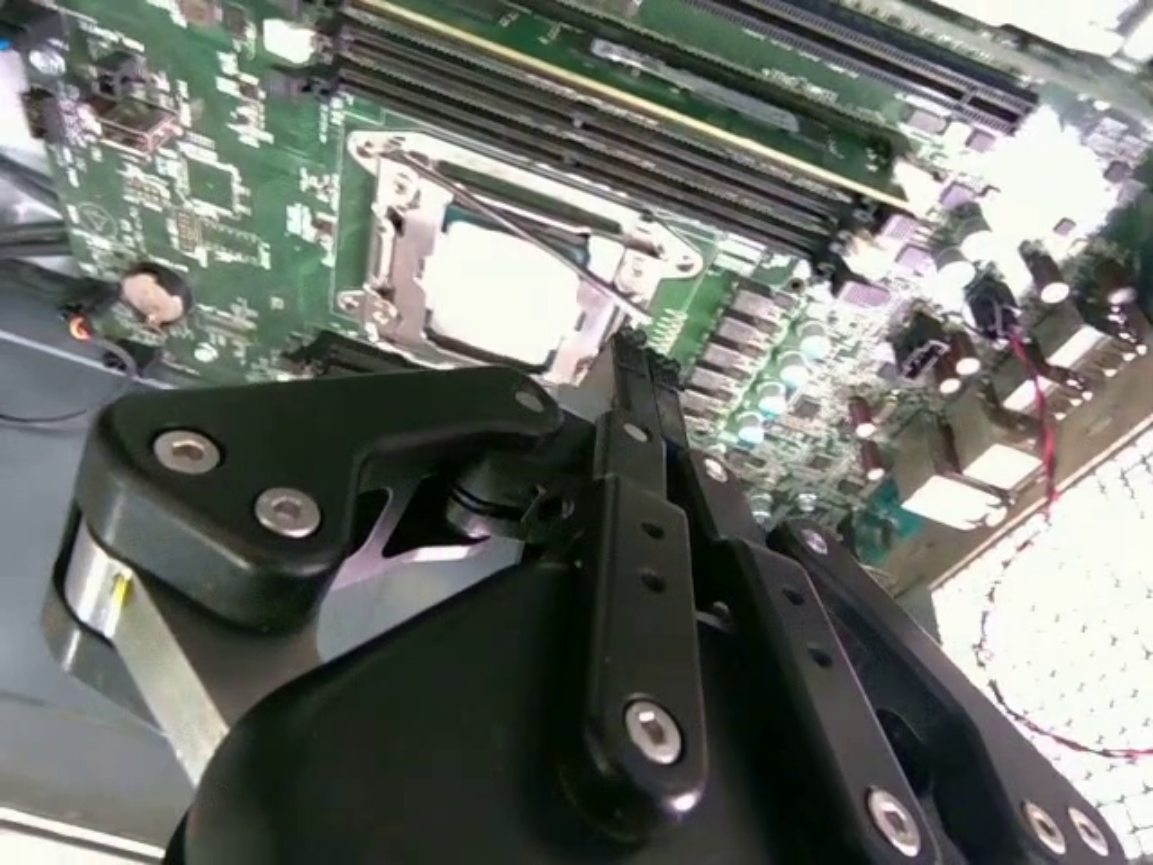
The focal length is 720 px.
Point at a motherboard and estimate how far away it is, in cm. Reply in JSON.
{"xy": [317, 170], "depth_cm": 20.2}
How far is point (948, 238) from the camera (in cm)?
18.7
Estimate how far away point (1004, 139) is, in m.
0.167
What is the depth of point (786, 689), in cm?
7.6
